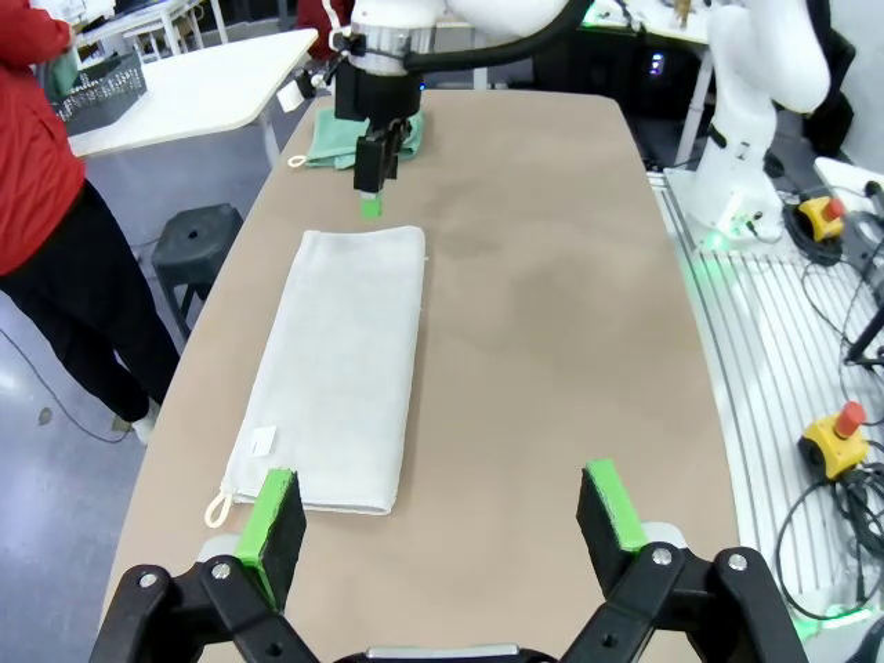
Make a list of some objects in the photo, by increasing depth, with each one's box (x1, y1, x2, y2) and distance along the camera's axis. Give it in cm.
white towel: [206, 227, 425, 526]; 50.2 cm
green towel: [305, 109, 424, 170]; 77.8 cm
white table: [815, 157, 884, 213]; 88.3 cm
gray plastic basket: [51, 54, 146, 135]; 95.2 cm
white table: [70, 29, 316, 166]; 103.5 cm
dark gray stool: [152, 203, 243, 340]; 138.3 cm

